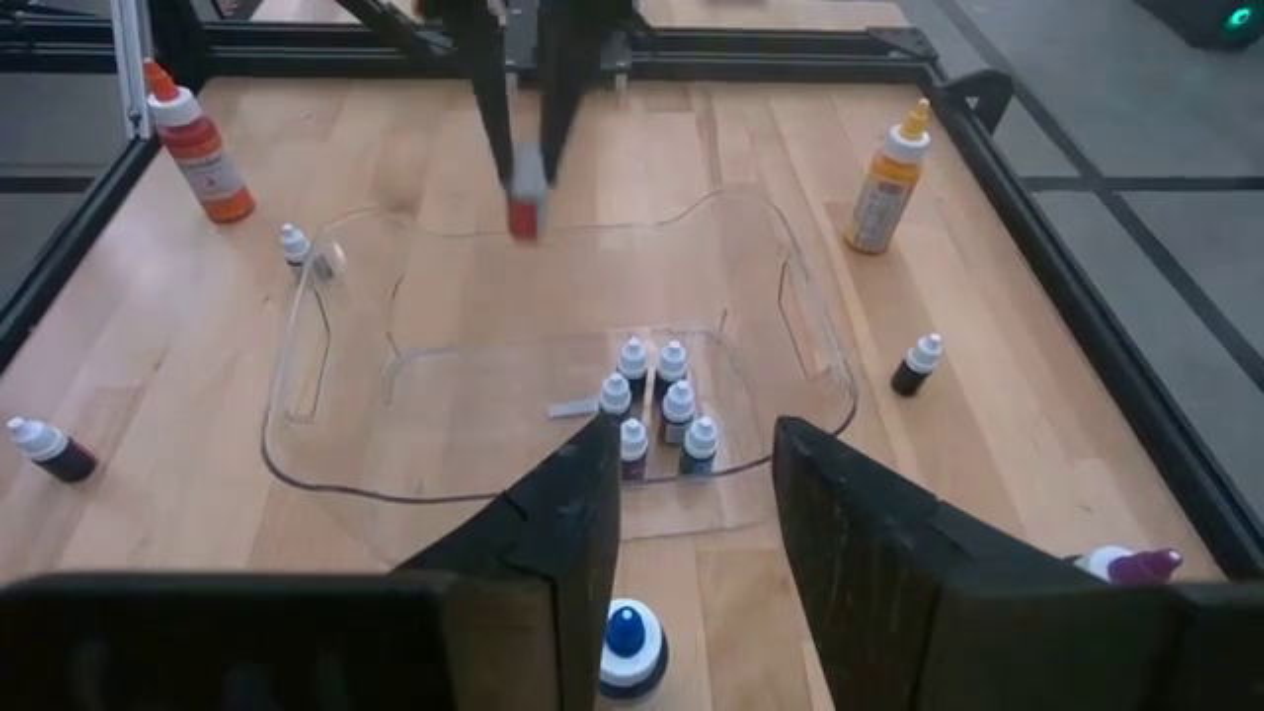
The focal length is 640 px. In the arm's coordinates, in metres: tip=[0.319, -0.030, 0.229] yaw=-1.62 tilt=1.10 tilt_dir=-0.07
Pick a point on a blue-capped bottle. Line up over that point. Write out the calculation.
Blue-capped bottle: at (629, 642)
Going straight down, the gripper lands: below the image
Gap right in the image ≈ -0.006 m
Gap up in the image ≈ 0.019 m
Image right, in the arm's axes = (cos(yaw), sin(yaw)) = (cos(-1.62), sin(-1.62)) = (-0.049, -0.999)
Image up, in the arm's axes = (-sin(yaw), cos(yaw)) = (0.999, -0.049)
Move = gap right × image right + gap up × image up = -0.006 × (-0.049, -0.999) + 0.019 × (0.999, -0.049) = (0.019, 0.005) m
Goal = tip + move = (0.319, -0.030) + (0.019, 0.005) = (0.338, -0.025) m
Distance to move = √(0.019² + 0.005²) = 0.01965 m
Already lined up (within 0.02 m)? 0.01965 < 0.02, so yes
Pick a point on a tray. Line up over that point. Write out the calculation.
Tray: at (830, 376)
Going straight down, the gripper lands: below the image
Gap right in the image ≈ 0.128 m
Gap up in the image ≈ 0.215 m
Image right, in the arm's axes = (cos(yaw), sin(yaw)) = (cos(-1.62), sin(-1.62)) = (-0.049, -0.999)
Image up, in the arm's axes = (-sin(yaw), cos(yaw)) = (0.999, -0.049)
Move = gap right × image right + gap up × image up = 0.128 × (-0.049, -0.999) + 0.215 × (0.999, -0.049) = (0.209, -0.138) m
Goal = tip + move = (0.319, -0.030) + (0.209, -0.138) = (0.528, -0.168) m
Distance to move = √(0.209² + (-0.138)²) = 0.250 m
Already lined up (within 0.02 m)? 0.250 ≥ 0.02, so no
